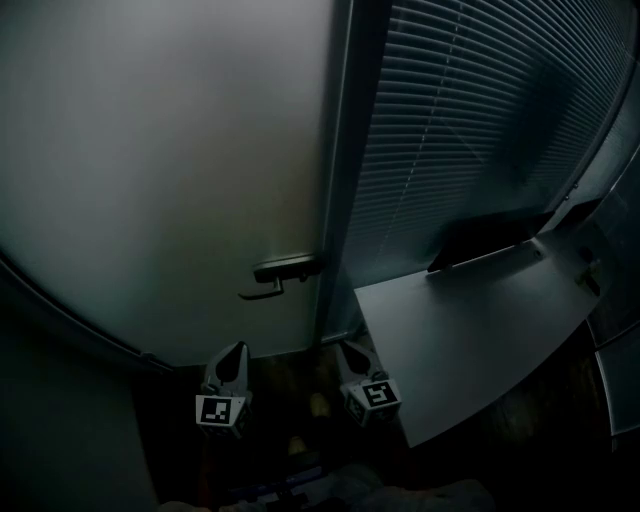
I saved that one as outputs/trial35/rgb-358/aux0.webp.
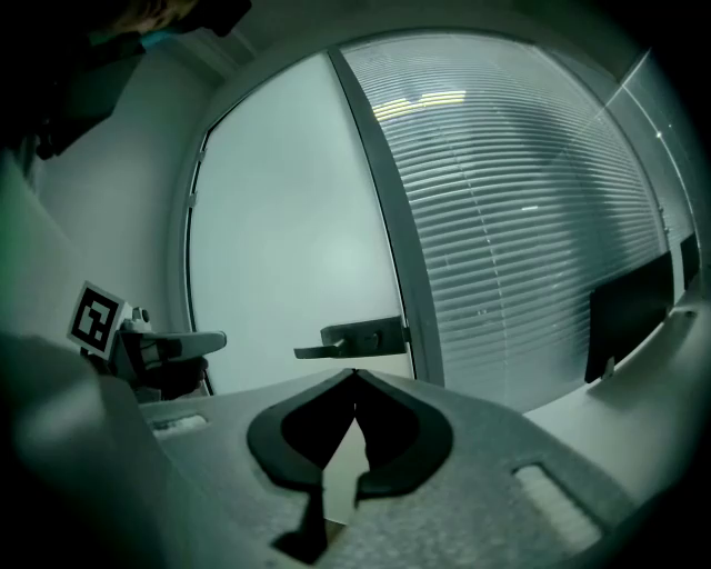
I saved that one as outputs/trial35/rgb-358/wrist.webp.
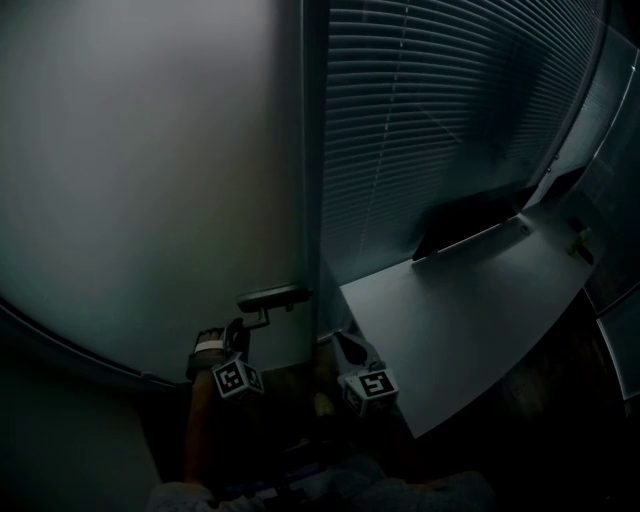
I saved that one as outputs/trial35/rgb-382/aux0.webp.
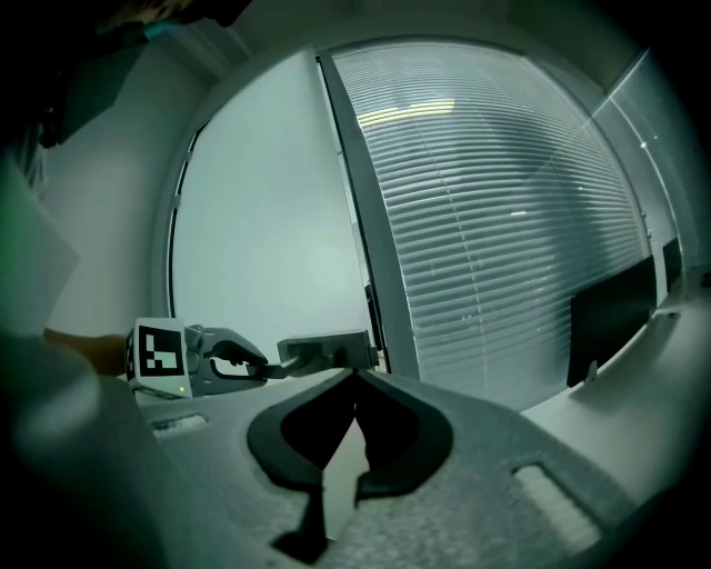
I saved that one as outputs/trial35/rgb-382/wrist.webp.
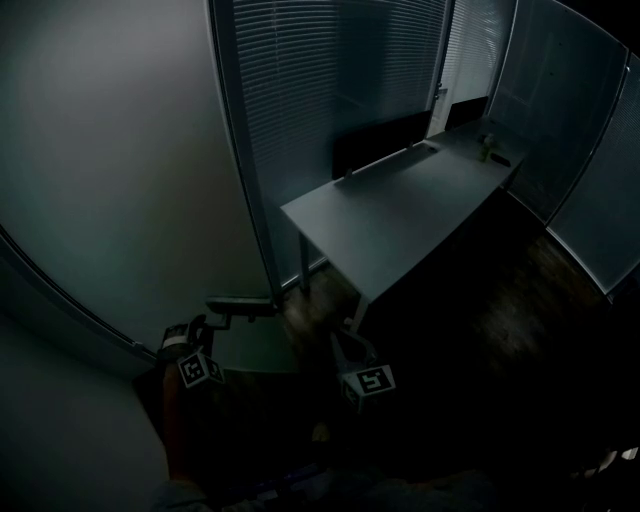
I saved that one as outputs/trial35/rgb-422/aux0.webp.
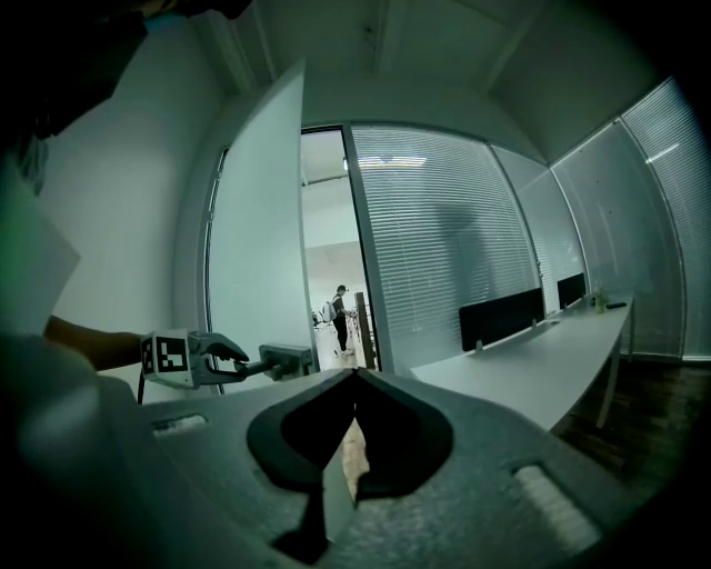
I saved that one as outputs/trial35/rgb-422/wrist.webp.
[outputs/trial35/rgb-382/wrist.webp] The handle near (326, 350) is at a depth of two hundred forty-one millimetres.
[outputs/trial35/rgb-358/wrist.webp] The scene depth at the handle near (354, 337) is three hundred forty-three millimetres.
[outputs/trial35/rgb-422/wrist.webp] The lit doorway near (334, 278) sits two thousand nine hundred eighty millimetres from the camera.
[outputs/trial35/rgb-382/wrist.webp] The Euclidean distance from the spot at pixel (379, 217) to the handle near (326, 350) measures two hundred sixty-five millimetres.
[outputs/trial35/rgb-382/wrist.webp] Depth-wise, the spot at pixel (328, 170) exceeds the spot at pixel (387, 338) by sixty-eight millimetres.
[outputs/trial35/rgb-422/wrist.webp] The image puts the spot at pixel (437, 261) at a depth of eight hundred twenty-two millimetres.
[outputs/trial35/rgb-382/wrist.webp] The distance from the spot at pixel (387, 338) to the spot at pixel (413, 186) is three hundred thirty millimetres.
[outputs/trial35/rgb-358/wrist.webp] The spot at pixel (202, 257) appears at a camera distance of five hundred forty millimetres.
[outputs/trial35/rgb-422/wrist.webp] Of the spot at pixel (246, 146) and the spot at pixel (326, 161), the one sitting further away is the spot at pixel (326, 161).
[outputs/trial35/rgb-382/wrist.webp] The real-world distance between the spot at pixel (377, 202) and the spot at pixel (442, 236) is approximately one hundred fifty-three millimetres.
